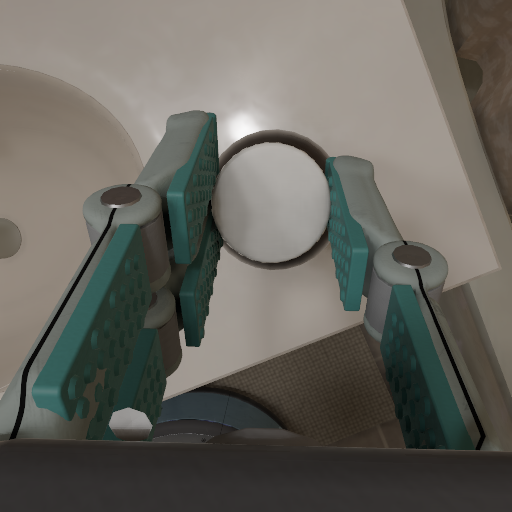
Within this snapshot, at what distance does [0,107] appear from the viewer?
42.0cm

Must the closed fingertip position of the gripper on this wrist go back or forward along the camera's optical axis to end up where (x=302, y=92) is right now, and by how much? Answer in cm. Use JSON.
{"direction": "forward", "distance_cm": 21.6}

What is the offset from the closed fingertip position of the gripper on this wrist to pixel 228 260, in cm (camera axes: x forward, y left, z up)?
(23.2, 2.5, -1.5)

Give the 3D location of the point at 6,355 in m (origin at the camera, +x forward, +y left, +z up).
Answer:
(0.449, 0.232, -0.093)

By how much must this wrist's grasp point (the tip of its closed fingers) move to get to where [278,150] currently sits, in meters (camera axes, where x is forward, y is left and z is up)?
(-0.002, -0.002, 0.017)

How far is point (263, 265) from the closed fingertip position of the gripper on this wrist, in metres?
0.086

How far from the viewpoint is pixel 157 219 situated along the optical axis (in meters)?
0.093

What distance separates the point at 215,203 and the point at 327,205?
0.100 feet

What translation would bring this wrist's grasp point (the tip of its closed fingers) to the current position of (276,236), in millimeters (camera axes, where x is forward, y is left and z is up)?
(0, -1, -6)

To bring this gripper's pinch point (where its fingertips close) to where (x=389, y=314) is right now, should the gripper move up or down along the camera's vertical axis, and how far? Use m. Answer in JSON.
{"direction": "down", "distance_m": 0.023}

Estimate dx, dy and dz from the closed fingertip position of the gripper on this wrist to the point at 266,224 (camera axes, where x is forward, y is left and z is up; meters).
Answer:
(0.000, 0.001, -0.003)

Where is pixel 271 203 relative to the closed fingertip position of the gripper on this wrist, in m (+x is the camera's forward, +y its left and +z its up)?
(-0.001, 0.000, 0.003)

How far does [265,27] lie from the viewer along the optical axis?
0.343 meters

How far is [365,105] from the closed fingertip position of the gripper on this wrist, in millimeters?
247

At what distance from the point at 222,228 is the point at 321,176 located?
30mm

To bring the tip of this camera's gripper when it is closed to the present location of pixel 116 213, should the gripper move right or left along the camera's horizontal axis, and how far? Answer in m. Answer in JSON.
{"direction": "left", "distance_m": 0.030}

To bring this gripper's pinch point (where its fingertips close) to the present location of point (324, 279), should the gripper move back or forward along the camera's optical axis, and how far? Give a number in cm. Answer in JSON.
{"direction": "forward", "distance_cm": 23.1}

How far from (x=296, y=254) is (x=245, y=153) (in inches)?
1.21

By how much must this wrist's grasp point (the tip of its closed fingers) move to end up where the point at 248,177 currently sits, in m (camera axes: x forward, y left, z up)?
(-0.001, 0.006, 0.010)

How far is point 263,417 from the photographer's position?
1080 millimetres
